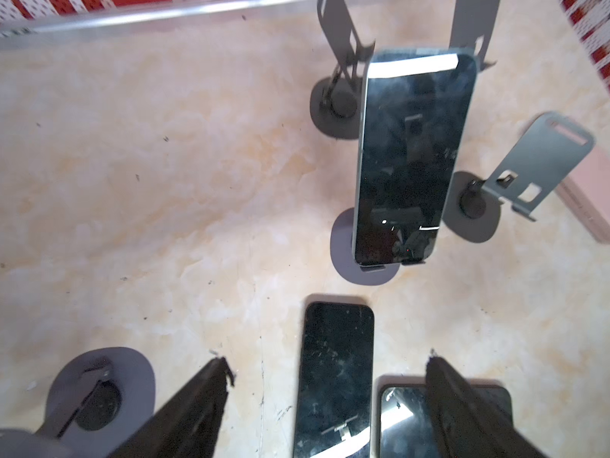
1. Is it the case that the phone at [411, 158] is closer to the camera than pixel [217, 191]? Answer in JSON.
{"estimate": true}
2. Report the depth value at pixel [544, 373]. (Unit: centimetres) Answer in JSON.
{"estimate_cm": 26.8}
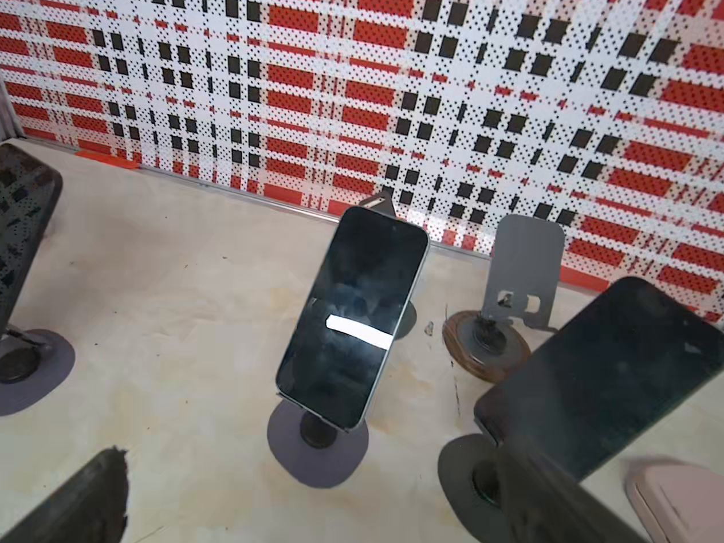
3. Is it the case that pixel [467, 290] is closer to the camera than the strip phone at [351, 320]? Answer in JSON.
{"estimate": false}
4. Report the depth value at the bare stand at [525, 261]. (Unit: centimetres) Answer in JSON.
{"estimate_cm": 39.9}
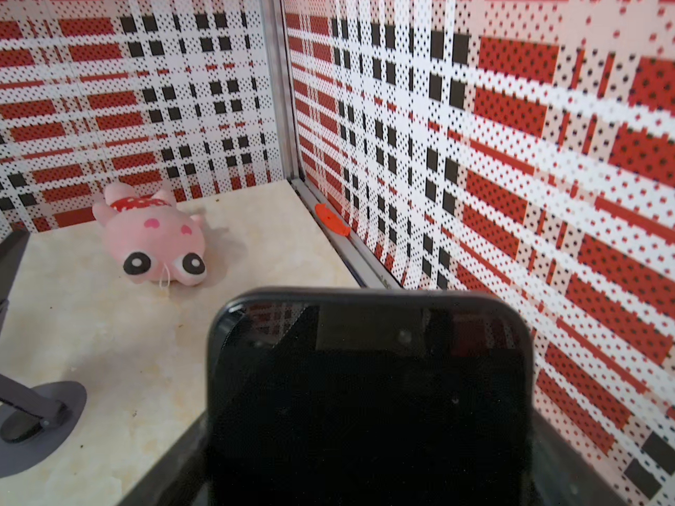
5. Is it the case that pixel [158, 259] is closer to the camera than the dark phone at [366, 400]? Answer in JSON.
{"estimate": false}
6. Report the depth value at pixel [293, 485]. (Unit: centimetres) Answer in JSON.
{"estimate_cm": 8.0}
